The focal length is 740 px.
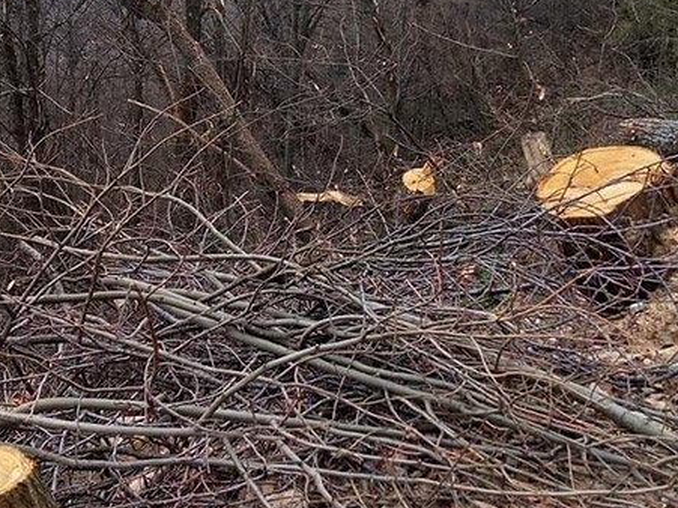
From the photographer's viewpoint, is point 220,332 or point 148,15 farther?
point 148,15

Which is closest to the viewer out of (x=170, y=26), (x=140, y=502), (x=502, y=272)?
(x=140, y=502)

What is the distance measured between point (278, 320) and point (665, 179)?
2.54 meters

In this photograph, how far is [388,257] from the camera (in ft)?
12.1

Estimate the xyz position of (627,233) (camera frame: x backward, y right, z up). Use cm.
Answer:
(-408, 158, 11)

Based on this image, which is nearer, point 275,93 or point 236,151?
point 236,151

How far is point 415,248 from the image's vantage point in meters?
3.96

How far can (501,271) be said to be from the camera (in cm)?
376

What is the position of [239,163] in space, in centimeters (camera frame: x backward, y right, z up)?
(-674, -91, 83)

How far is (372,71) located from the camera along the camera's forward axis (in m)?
8.79

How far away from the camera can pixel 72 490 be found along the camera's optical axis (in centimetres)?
248

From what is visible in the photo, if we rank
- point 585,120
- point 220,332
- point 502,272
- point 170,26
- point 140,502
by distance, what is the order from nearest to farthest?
point 140,502, point 220,332, point 502,272, point 170,26, point 585,120

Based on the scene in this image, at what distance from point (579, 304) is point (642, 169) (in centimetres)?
93

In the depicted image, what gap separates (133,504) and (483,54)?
40.2 feet

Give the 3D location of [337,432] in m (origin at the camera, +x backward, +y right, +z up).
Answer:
(-2.52, -0.01, -0.60)

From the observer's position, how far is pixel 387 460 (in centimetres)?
235

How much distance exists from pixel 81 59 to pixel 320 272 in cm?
746

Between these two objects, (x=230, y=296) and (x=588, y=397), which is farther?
(x=230, y=296)

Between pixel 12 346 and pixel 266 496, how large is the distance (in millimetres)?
1403

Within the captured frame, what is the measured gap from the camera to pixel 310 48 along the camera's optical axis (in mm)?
10228

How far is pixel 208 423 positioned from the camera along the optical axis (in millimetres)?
2563

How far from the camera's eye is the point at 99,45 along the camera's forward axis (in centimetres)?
895

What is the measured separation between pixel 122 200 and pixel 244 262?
2926 millimetres
